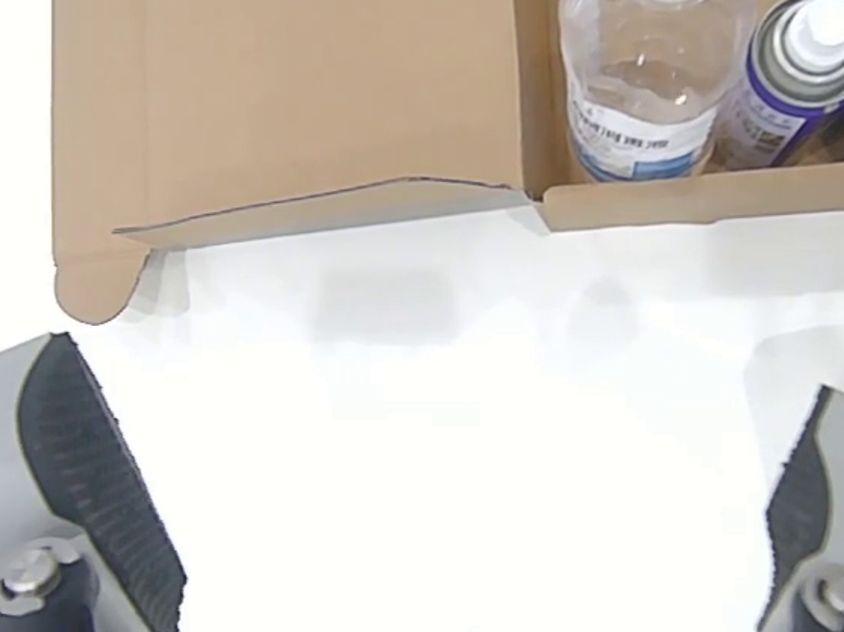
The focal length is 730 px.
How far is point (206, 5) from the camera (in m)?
0.370
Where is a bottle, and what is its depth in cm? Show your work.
Location: (659, 11)
Edges: (561, 25), (755, 10)
Apparent span = √((755 − 561)² + (25 − 10)²) = 195 px
Real span ≈ 6.2 cm
Depth = focal length × real span ÷ apparent span = 730 × 6.2 ÷ 195 = 23.2 cm
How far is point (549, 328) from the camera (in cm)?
37.0
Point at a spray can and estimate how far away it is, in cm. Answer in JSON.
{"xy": [808, 61], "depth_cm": 24.9}
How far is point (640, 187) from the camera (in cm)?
29.7
